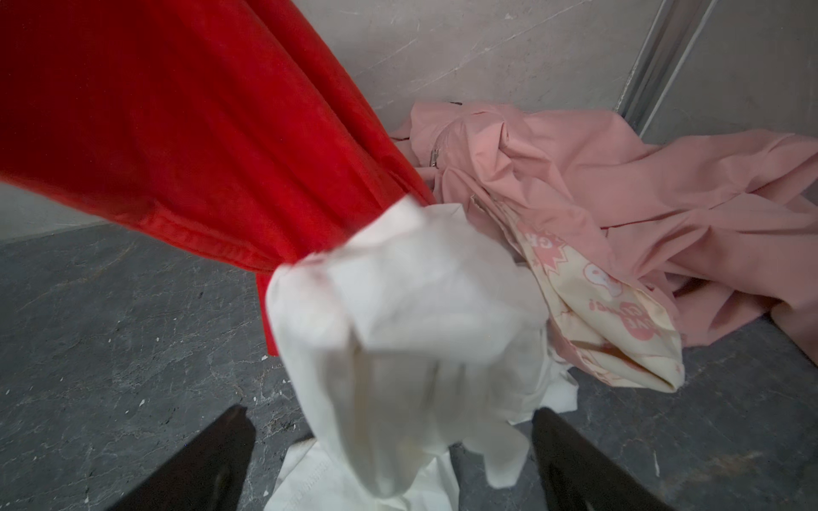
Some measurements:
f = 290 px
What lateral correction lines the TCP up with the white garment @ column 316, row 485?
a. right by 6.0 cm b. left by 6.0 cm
b.
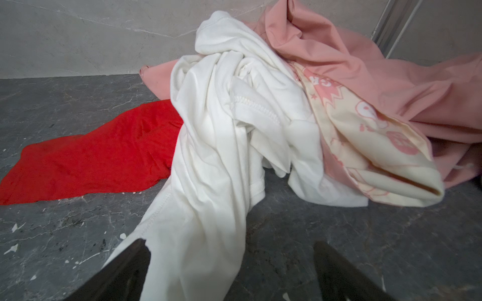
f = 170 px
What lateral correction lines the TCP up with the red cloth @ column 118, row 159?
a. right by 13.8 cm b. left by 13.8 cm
b.
